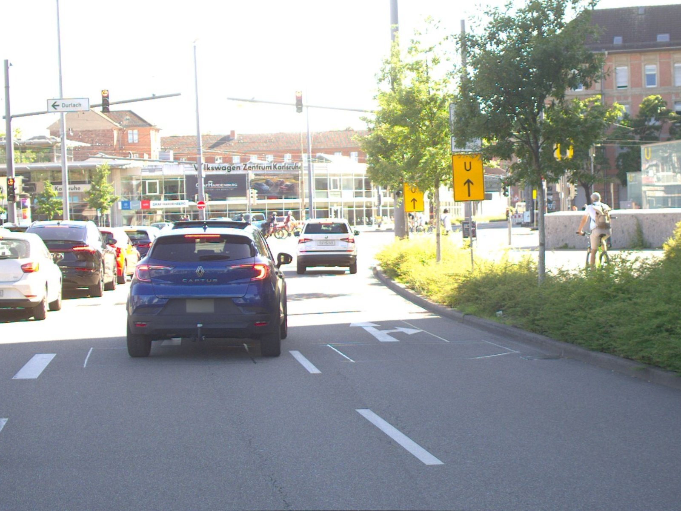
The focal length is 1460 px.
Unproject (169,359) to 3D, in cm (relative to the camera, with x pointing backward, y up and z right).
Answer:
(-1680, -119, -197)

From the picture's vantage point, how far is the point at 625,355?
15728mm

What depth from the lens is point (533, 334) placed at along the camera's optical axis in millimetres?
19034

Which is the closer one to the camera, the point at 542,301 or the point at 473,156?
the point at 542,301

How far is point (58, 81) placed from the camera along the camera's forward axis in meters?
51.3

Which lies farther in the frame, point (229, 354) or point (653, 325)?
point (229, 354)

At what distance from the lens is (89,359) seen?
16.9 metres

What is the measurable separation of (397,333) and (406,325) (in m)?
1.76

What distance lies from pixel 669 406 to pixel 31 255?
45.4ft

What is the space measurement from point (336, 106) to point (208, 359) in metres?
36.4

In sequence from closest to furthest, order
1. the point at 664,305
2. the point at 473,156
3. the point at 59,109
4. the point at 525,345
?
the point at 664,305 < the point at 525,345 < the point at 473,156 < the point at 59,109

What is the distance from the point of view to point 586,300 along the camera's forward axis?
17.1m

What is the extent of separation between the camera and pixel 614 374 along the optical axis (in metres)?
14.7

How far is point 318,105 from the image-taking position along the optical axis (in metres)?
52.2

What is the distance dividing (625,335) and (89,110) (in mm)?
38583

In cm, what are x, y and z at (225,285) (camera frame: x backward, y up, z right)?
(-1634, -34, -129)

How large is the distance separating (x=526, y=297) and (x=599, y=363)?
663 cm

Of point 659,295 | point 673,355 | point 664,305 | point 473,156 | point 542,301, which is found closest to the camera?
point 673,355

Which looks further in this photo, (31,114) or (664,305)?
(31,114)

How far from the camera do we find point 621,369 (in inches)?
599

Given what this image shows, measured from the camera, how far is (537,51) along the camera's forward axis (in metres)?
21.3

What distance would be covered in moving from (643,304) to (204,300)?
487 cm

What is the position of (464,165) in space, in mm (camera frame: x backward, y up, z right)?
(-27275, 1674, 2322)
